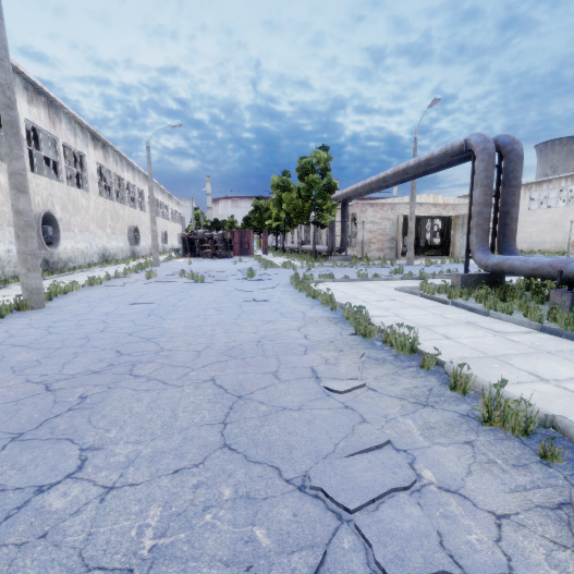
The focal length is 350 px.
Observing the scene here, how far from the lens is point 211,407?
3814 millimetres

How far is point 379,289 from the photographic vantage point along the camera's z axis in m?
13.0

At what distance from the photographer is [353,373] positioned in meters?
4.69

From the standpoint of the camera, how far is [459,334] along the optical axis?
6.64 m

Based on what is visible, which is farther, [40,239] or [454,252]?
[454,252]

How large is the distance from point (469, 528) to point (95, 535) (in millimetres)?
2365

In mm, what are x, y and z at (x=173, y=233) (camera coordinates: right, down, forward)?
(-20921, -9849, 65045)

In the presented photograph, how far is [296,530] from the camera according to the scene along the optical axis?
2.16 m

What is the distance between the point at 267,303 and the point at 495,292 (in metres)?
7.20

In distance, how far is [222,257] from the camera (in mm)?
36503

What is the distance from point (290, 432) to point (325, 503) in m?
0.94

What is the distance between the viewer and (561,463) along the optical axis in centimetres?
278

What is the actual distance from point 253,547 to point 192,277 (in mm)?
15386

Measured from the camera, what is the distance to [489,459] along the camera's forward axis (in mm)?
2853

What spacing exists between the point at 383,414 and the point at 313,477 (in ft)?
4.32

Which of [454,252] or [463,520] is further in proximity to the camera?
[454,252]

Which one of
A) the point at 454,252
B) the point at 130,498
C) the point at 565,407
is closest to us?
the point at 130,498

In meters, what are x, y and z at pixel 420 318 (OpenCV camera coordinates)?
(3.12, 0.74, 8.06)

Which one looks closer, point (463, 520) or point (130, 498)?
point (463, 520)

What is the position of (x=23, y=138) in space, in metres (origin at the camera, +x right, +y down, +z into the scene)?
(-12.99, -7.30, 17.53)

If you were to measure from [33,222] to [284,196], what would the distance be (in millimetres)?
20696

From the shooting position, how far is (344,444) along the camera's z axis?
10.1ft

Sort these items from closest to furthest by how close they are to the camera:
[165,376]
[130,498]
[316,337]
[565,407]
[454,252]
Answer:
[130,498] < [565,407] < [165,376] < [316,337] < [454,252]
